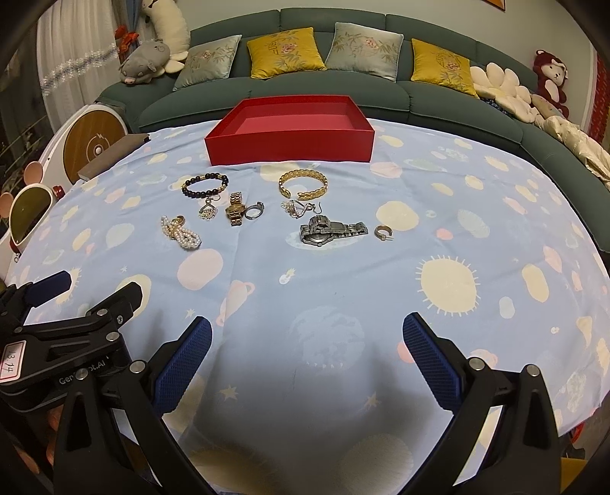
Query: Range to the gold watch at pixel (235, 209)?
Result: around 9.6 inches
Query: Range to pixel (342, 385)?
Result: around 5.3 inches
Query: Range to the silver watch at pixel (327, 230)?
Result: around 8.5 inches
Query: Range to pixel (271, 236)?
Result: around 8.9 inches
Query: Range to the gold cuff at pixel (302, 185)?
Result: around 11.1 inches
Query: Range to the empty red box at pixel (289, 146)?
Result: around 11.9 inches
